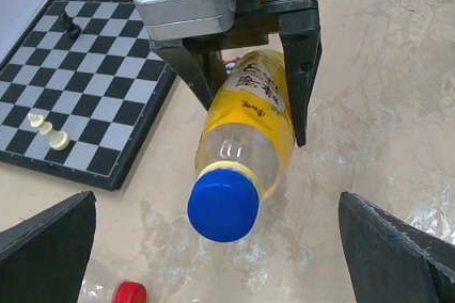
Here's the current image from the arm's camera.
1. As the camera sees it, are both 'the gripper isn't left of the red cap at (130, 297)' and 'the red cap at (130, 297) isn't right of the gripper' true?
yes
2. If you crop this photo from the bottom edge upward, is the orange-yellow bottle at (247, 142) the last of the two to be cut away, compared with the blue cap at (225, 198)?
yes
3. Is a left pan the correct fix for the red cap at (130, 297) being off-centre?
yes
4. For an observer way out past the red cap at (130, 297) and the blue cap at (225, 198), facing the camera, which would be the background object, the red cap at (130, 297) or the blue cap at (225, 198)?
the blue cap
